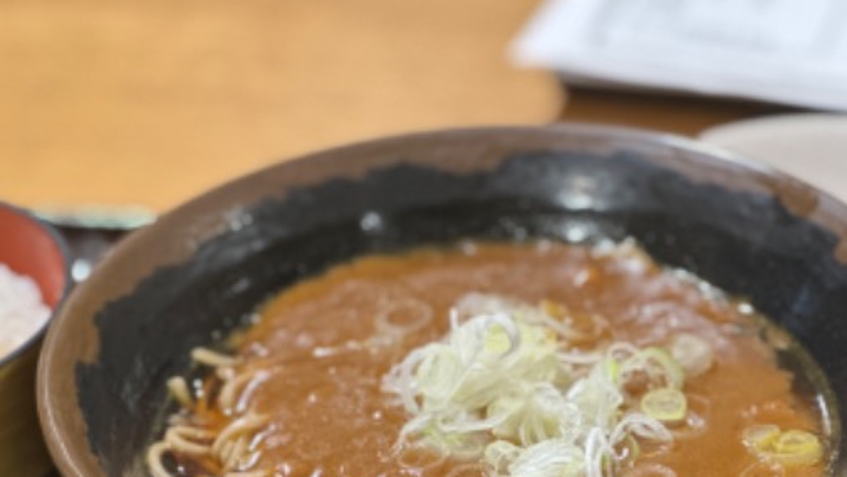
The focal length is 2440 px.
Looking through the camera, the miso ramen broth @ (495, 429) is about 56.6 cm away.
